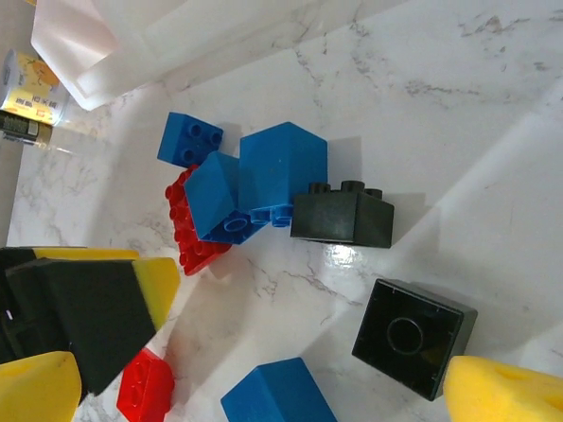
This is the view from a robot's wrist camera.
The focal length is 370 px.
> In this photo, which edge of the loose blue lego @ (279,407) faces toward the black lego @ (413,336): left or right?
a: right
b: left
a
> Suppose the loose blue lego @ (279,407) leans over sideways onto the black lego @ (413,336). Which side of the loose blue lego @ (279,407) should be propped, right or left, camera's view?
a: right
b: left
a
